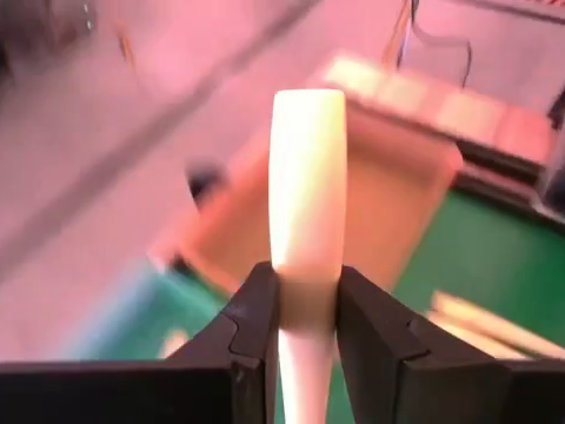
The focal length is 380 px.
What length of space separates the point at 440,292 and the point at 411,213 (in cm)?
9.2

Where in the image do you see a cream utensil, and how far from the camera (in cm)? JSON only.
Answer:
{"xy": [306, 189], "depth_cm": 8.8}

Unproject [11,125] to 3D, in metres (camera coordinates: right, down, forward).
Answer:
(-1.413, -0.450, 1.931)

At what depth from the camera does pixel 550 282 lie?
37.1 centimetres

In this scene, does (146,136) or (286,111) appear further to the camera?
(146,136)

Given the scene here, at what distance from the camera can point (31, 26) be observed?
98.19 inches

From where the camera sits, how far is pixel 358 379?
7.8 centimetres

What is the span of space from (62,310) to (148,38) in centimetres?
173.3

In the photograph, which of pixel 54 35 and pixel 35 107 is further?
pixel 54 35

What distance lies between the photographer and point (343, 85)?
565 millimetres

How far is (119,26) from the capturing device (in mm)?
2423

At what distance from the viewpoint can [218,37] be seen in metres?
2.261

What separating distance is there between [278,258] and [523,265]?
0.379 meters

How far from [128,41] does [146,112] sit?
2.343ft

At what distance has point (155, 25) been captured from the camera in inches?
94.26

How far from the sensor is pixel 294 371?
0.332 feet

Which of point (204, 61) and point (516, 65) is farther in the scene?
point (204, 61)

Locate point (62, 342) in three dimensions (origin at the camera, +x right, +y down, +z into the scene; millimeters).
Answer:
(-739, 438, 1248)
